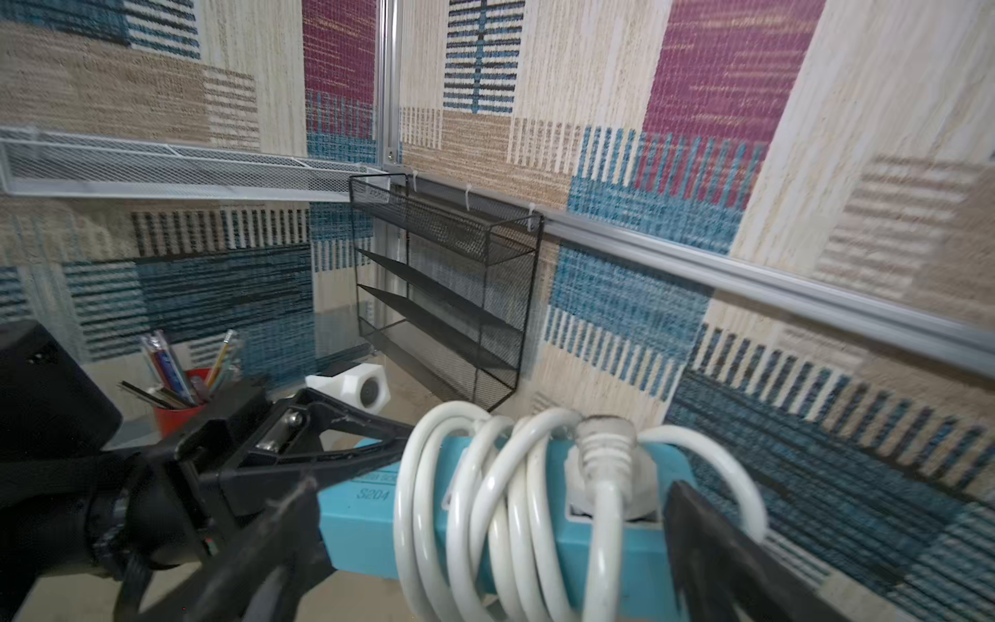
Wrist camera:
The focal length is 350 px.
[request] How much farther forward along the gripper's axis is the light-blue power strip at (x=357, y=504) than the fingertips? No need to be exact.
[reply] 3 centimetres
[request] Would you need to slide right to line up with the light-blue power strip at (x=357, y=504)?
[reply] no
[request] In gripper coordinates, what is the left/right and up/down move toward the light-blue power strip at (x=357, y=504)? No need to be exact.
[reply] left 5 centimetres / down 4 centimetres
